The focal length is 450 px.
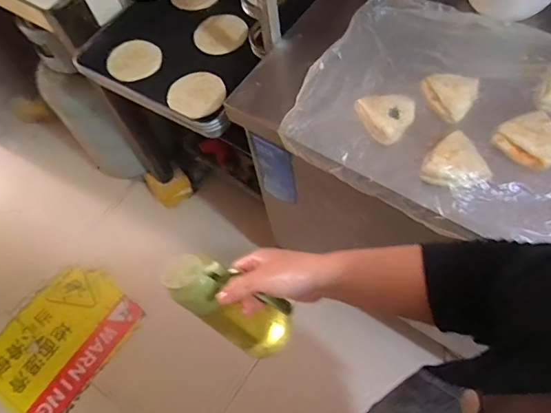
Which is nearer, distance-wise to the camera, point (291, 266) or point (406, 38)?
point (291, 266)

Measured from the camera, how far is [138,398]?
4.638 ft

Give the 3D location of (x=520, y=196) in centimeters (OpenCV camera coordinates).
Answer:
(34.8, -1.4, 62.2)

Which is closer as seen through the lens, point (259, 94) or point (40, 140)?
point (259, 94)

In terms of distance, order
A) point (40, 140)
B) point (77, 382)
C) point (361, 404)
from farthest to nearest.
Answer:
1. point (40, 140)
2. point (77, 382)
3. point (361, 404)

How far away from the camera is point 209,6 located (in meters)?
1.13

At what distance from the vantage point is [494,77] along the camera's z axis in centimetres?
72.3

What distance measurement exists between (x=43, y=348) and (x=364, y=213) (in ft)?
4.09

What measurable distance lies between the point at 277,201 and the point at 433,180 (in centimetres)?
48.4

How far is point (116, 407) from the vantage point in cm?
140.8

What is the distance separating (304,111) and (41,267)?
134.3cm

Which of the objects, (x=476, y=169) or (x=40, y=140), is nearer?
(x=476, y=169)

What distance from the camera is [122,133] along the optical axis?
4.794 feet

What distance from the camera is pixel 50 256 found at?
168.4 cm

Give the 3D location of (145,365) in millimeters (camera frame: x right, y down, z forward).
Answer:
(-413, 509, 1441)

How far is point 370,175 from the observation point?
27.02 inches

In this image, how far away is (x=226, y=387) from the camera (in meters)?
1.40

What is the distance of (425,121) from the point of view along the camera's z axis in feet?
2.30

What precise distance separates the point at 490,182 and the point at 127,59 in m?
0.83

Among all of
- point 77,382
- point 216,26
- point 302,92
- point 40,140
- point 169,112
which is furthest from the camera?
point 40,140

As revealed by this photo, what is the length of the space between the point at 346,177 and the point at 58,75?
1044 mm

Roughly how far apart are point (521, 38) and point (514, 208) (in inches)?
13.19

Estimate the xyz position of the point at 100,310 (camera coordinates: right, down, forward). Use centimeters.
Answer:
(-59.6, 35.5, 155.2)
